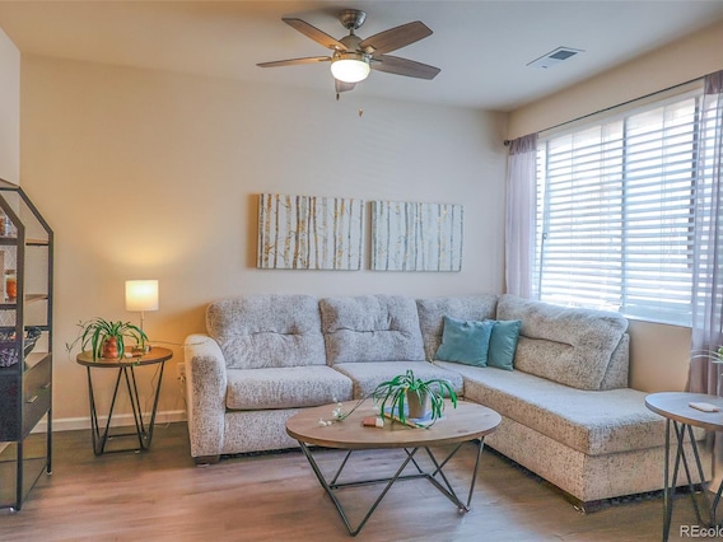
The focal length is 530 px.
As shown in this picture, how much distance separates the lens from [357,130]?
4500mm

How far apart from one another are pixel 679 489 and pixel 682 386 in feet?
1.96

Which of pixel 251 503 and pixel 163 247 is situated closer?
pixel 251 503

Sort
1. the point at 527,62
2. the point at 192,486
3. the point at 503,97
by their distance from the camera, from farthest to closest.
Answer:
the point at 503,97 → the point at 527,62 → the point at 192,486

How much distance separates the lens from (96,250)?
3859mm

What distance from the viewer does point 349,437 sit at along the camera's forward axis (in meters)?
2.38

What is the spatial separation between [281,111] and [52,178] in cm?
177

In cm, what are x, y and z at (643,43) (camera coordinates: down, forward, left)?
(-143, 334, -177)

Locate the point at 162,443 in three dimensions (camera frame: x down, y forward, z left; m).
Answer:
(1.17, 3.58, 1.36)

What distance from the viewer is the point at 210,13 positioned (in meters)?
2.98

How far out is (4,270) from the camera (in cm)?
266

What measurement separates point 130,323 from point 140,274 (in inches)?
15.0

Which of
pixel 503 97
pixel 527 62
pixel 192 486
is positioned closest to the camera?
pixel 192 486

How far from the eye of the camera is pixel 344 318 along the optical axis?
4.12 metres

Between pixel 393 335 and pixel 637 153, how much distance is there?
2.18 metres

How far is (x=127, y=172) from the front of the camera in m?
3.93

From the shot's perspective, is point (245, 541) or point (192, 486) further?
point (192, 486)

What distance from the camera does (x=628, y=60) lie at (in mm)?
3618

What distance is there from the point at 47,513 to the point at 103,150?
8.13 ft

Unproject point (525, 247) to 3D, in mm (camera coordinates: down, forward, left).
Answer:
(-207, 4651, -1435)

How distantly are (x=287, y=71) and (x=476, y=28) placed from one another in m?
1.47

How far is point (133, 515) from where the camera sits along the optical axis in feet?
8.46
